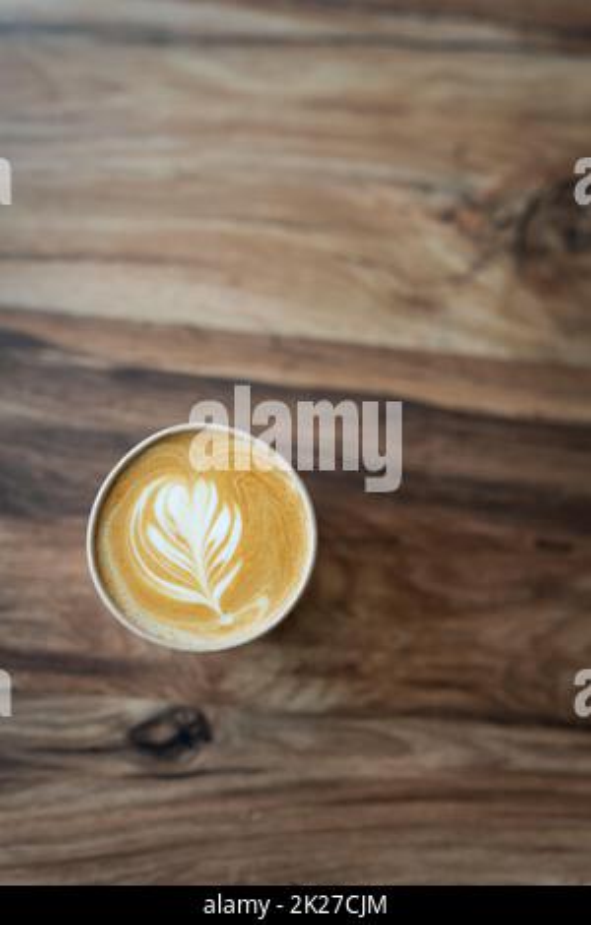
The physical width of the cup rim seen at x=99, y=506 comes out to 0.090 metres.
The paper coffee cup seen at x=201, y=540 is roughly 0.090 metres across.
From the viewpoint of this photo, the paper coffee cup seen at x=201, y=540 is 0.547 metres away.
